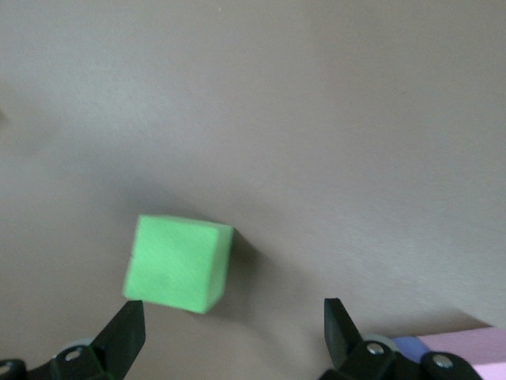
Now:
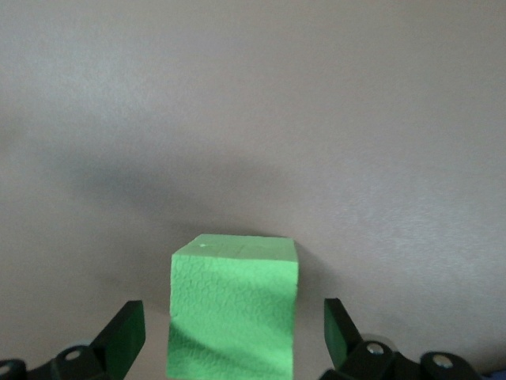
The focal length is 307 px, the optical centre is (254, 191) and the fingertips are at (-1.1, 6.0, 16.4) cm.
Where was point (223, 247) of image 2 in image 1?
[178, 221]
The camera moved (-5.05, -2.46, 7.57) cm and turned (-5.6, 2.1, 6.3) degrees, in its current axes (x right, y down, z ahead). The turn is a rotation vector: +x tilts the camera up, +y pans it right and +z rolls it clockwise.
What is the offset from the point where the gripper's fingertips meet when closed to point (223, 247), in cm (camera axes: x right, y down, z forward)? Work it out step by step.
Match in image 1: (178, 221)
Lens distortion: small
With the camera's turn undone = (178, 221) rotated by (5.6, -2.1, -6.3) degrees = (169, 200)
Parallax in x = 169 − 223 = -54 px
Pixels from centre = 169 − 254 = -85 px
Depth = (focal length × move right − pixels from centre × move ahead) ÷ parallax = (307 × (-5.05) − (-85) × 7.57) ÷ (-54) = (-1550.35 − (-643.45)) ÷ (-54) = -906.9 ÷ (-54) = 16.8 cm
Right of the camera = (x − centre x) × depth ÷ focal length = (223 − 254) × 16.8 ÷ 307 = -1.7 cm
Down from the camera = (y − centre y) × depth ÷ focal length = (247 − 191) × 16.8 ÷ 307 = 3.1 cm
Offset = (right, down, depth) − fingertips = (-1.7, 3.1, 16.8) − (-1.1, 6.0, 16.4) = (-0.6, -2.9, 0.4) cm
Would closing now pinch that exact spot? no
